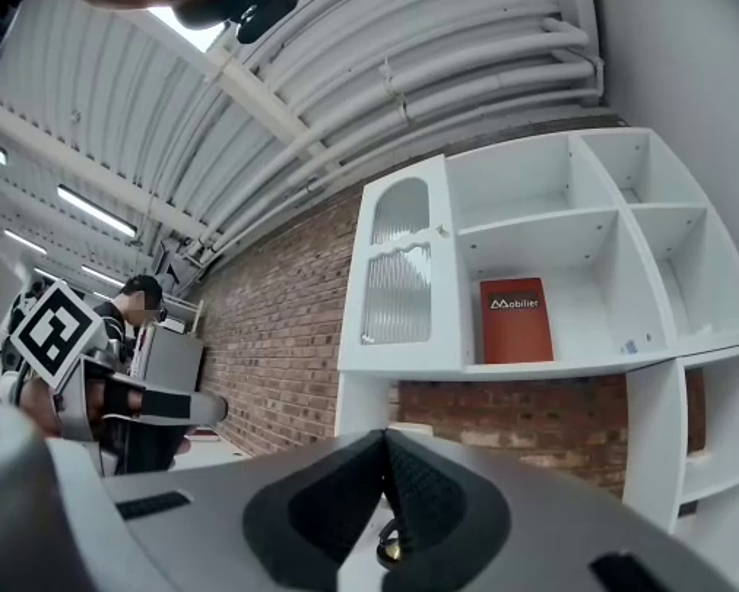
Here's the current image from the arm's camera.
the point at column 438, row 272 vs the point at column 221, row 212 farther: The point at column 221, row 212
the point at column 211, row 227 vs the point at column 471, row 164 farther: The point at column 211, row 227
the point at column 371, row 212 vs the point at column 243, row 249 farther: The point at column 243, row 249
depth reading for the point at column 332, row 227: 1.43 m
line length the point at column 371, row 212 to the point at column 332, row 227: 0.80 m
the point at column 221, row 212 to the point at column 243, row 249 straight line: 0.58 m
